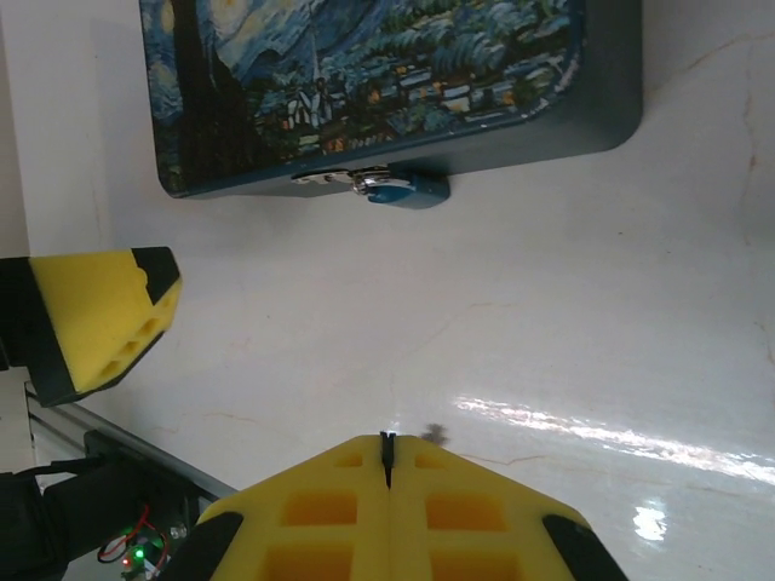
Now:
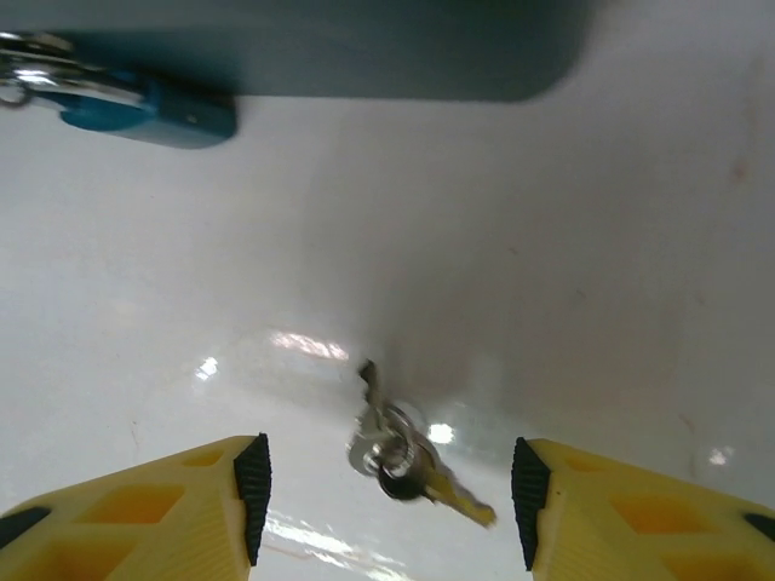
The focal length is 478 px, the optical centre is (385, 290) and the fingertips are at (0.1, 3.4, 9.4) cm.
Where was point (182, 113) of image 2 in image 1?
[426, 188]
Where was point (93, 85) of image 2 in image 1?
[391, 180]
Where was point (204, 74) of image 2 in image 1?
[438, 167]
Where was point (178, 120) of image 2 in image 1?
[424, 191]
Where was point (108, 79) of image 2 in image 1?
[397, 176]
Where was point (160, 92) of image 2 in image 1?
[417, 179]
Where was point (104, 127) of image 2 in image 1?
[388, 201]
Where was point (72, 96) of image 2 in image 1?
[380, 187]
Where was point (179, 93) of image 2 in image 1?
[425, 179]
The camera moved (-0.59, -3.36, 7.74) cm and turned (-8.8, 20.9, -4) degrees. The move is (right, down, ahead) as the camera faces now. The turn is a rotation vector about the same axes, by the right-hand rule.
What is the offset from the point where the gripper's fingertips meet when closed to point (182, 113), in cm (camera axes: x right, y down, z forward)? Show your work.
Same point in image 1: (426, 188)
Lens distortion: small
With the camera's turn undone = (426, 188) rotated by (8.8, -20.9, 4) degrees = (256, 99)
Disparity in x = 256 − 182 = 74 px
Pixels from centre = 256 − 385 = -129 px
Depth = (focal length × move right − pixels from centre × move ahead) ÷ disparity = (478 × (-0.59) − (-129) × 7.74) ÷ 74 = (-282.02 − (-998.46)) ÷ 74 = 716.44 ÷ 74 = 9.7 cm
Right of the camera = (x − centre x) × depth ÷ focal length = (182 − 385) × 9.7 ÷ 478 = -4.1 cm
Down from the camera = (y − centre y) × depth ÷ focal length = (113 − 290) × 9.7 ÷ 478 = -3.6 cm
From the fingertips = (right, down, depth) − fingertips = (-4.1, -3.6, 9.7) − (0.1, 3.4, 9.4) = (-4.2, -7.0, 0.3) cm
Is that point where the fingertips would close? no
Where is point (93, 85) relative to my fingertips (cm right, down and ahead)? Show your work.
Same point in image 1: (391, 180)
Lens distortion: small
With the camera's turn undone = (391, 180) rotated by (8.8, -20.9, 4) degrees = (216, 83)
Disparity in x = 216 − 93 = 123 px
Pixels from centre = 216 − 385 = -169 px
Depth = (focal length × move right − pixels from centre × move ahead) ÷ disparity = (478 × (-0.59) − (-169) × 7.74) ÷ 123 = (-282.02 − (-1308.06)) ÷ 123 = 1026.04 ÷ 123 = 8.3 cm
Right of the camera = (x − centre x) × depth ÷ focal length = (93 − 385) × 8.3 ÷ 478 = -5.1 cm
Down from the camera = (y − centre y) × depth ÷ focal length = (85 − 290) × 8.3 ÷ 478 = -3.6 cm
From the fingertips = (right, down, depth) − fingertips = (-5.1, -3.6, 8.3) − (0.1, 3.4, 9.4) = (-5.2, -7.0, -1.1) cm
Is that point where the fingertips would close? no
